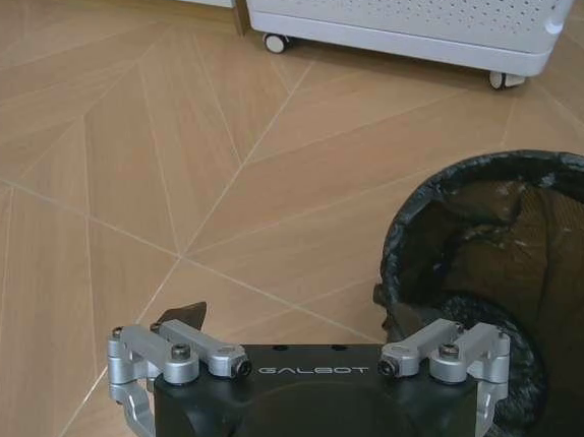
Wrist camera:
Of the surface at (x=58, y=225) and the surface at (x=157, y=20), the more remote from the camera is the surface at (x=157, y=20).
Measured from the camera, the surface at (x=540, y=38) is 62.7 cm away.
For the surface at (x=159, y=299) versus the surface at (x=359, y=11), the deeper object is the surface at (x=359, y=11).
Relative to the camera, the surface at (x=465, y=297) sits at a depth of 47.3 cm.
The distance from the surface at (x=359, y=11) to the surface at (x=465, y=297) is 52.7 cm.
